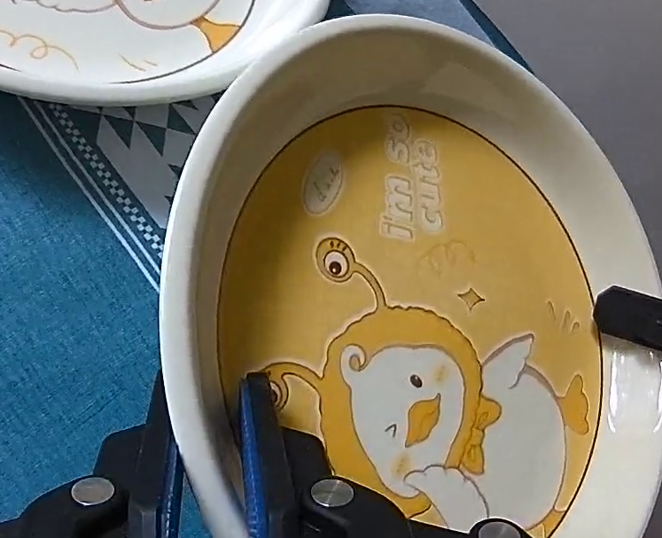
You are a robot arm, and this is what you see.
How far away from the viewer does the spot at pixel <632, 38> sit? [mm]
476 mm
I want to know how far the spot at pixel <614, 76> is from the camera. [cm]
51.6 cm
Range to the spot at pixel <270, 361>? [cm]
14.0 cm
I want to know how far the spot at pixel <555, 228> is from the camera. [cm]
20.0 cm
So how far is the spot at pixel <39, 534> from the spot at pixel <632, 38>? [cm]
61.8 cm
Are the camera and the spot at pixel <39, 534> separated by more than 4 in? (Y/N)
N
